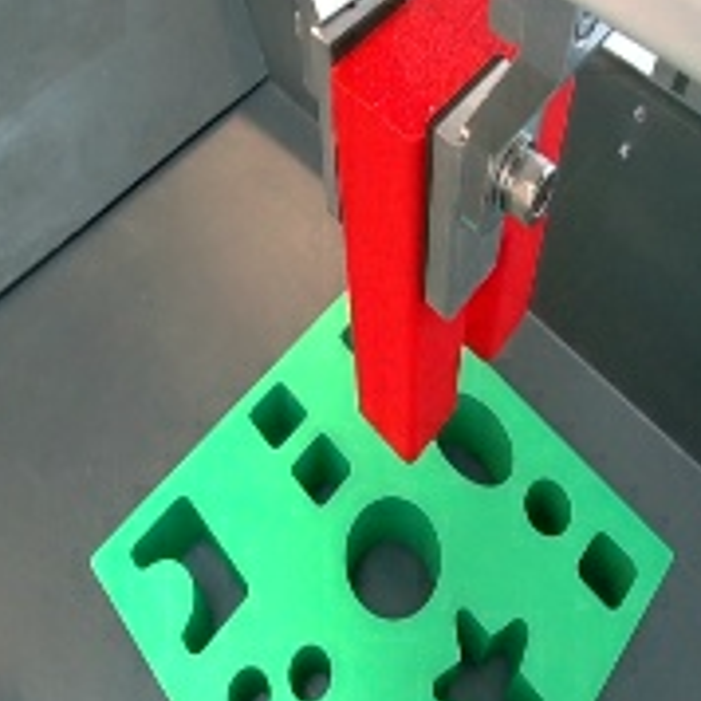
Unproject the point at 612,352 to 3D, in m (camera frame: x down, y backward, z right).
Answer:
(0.001, -0.419, 0.182)

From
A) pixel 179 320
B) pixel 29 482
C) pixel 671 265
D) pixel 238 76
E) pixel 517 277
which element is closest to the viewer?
pixel 517 277

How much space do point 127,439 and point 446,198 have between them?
0.359 meters

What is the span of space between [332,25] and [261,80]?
0.484m

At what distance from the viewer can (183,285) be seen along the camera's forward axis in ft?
1.588

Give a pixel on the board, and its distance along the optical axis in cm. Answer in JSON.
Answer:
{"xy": [293, 584], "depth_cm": 33.1}

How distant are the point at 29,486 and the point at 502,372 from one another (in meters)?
0.330

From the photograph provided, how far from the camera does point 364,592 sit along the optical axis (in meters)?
0.375

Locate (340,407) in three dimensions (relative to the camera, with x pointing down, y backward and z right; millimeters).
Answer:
(26, -376, -6)

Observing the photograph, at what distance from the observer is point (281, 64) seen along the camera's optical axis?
56.5cm

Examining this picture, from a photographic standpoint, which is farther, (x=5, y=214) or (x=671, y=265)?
(x=5, y=214)

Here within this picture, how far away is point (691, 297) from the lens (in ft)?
1.144

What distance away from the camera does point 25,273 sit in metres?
0.492

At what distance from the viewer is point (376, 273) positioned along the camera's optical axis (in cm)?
15.0

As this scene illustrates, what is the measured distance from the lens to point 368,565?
38.3 centimetres

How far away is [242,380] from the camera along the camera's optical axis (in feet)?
1.464

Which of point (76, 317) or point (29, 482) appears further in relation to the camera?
point (76, 317)

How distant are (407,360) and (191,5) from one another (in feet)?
1.519

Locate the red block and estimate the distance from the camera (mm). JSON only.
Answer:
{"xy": [407, 250], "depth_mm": 136}
